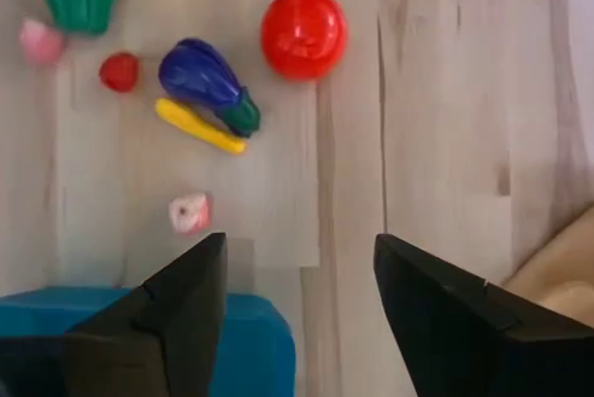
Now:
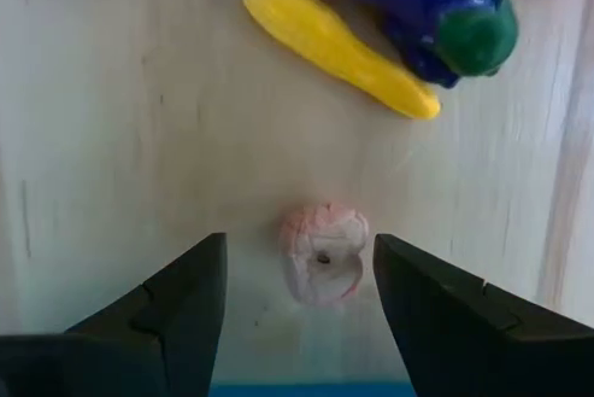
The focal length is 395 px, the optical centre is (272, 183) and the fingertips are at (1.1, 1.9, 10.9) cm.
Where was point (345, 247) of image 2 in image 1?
[192, 206]
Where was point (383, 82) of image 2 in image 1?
[214, 138]
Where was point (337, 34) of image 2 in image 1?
[192, 119]
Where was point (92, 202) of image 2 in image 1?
[94, 195]
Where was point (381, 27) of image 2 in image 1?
[217, 115]
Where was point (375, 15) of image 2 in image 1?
[212, 110]
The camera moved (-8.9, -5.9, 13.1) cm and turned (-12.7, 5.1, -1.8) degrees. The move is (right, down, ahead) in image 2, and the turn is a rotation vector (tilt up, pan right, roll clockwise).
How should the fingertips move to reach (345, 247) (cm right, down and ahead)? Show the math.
Same point in image 1: (192, 206)
Lens distortion: small
Without the rotation = (192, 206) rotated by (12.7, -5.1, 1.8) degrees = (154, 114)
Parallax in x = 154 − 345 = -191 px
Pixels from centre = 154 − 272 = -118 px
Depth = (focal length × move right − pixels from centre × move ahead) / parallax = (395 × (-8.9) − (-118) × 13.1) / (-191) = (-3515.5 − (-1545.8)) / (-191) = -1969.7 / (-191) = 10.3 cm
Right of the camera = (x − centre x) × depth / focal length = (345 − 272) × 10.3 / 395 = 1.9 cm
Down from the camera = (y − centre y) × depth / focal length = (247 − 183) × 10.3 / 395 = 1.7 cm
Offset = (right, down, depth) − fingertips = (1.9, 1.7, 10.3) − (1.1, 1.9, 10.9) = (0.8, -0.2, -0.6) cm
Between the fingers? yes
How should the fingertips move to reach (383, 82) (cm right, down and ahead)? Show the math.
Same point in image 1: (214, 138)
Lens distortion: small
Without the rotation = (214, 138) rotated by (12.7, -5.1, 1.8) degrees = (176, 41)
Parallax in x = 176 − 383 = -207 px
Pixels from centre = 176 − 272 = -96 px
Depth = (focal length × move right − pixels from centre × move ahead) / parallax = (395 × (-8.9) − (-96) × 13.1) / (-207) = (-3515.5 − (-1257.6)) / (-207) = -2257.9 / (-207) = 10.9 cm
Right of the camera = (x − centre x) × depth / focal length = (383 − 272) × 10.9 / 395 = 3.1 cm
Down from the camera = (y − centre y) × depth / focal length = (82 − 183) × 10.9 / 395 = -2.8 cm
Offset = (right, down, depth) − fingertips = (3.1, -2.8, 10.9) − (1.1, 1.9, 10.9) = (2.0, -4.7, 0.0) cm
Between the fingers? no
